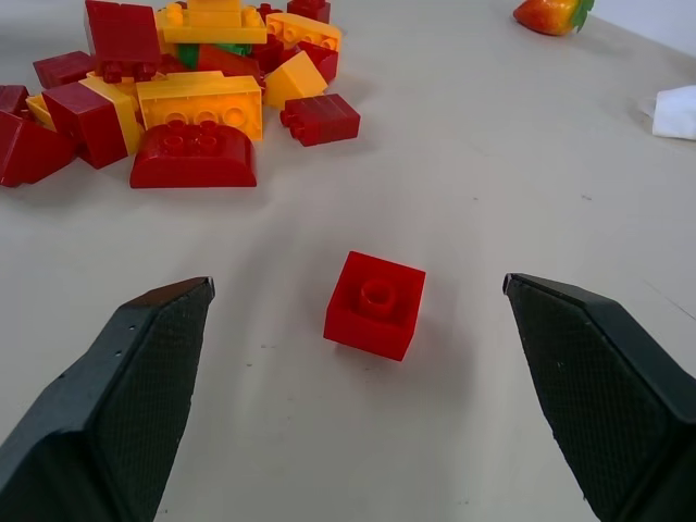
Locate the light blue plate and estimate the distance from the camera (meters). This image doesn't seem to have a light blue plate in it.
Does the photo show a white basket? No
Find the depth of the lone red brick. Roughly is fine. The depth is 0.15m.
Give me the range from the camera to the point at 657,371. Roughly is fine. It's about 0.06m away.
